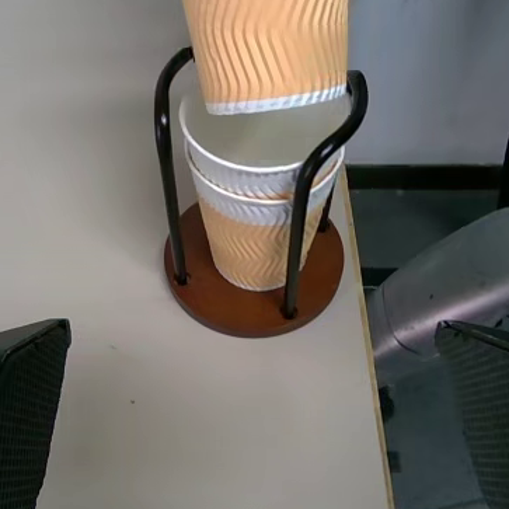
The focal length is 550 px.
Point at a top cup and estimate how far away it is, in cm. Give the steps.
Position in the image: (267, 17)
Opposite edges: (191, 36), (347, 36)
Size in pixels = 347 - 191 = 156 px
Actual size: about 5.4 cm
Distance from the camera = focal length * actual size / size in pixels = 550 * 5.4 / 156 = 19.0 cm
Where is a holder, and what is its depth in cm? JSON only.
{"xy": [236, 311], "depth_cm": 30.4}
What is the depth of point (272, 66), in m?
0.18
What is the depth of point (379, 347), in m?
0.57
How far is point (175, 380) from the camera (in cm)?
29.6
